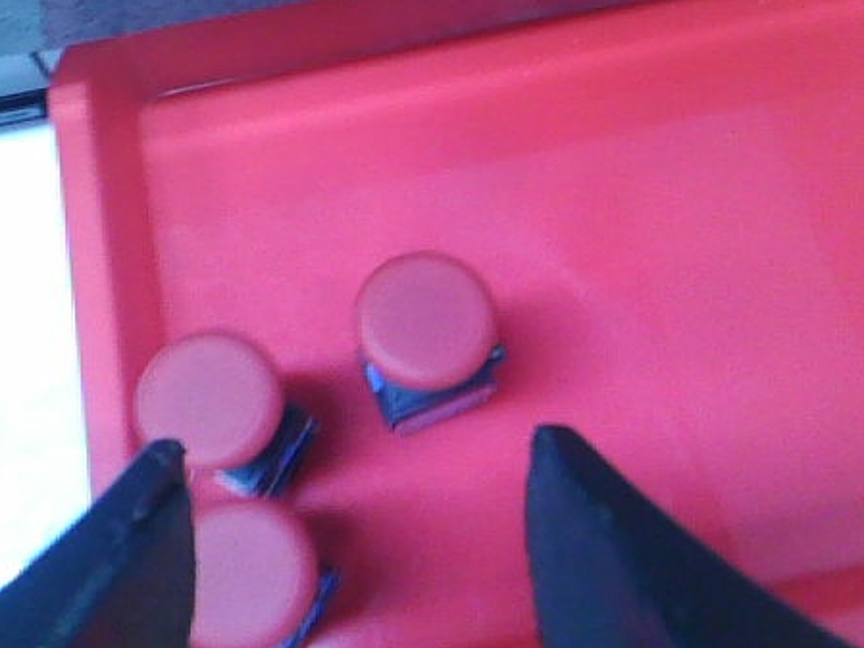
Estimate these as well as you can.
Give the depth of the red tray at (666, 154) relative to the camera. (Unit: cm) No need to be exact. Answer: 34 centimetres
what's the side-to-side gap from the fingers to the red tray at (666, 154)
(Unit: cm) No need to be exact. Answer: 11 centimetres right
